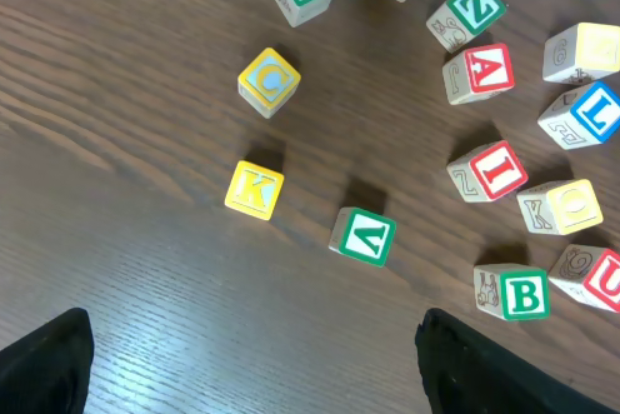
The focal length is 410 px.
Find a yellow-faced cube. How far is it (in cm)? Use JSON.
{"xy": [255, 186], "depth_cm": 25.1}
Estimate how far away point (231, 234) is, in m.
0.280
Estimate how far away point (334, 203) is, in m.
0.282
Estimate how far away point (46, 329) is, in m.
0.082
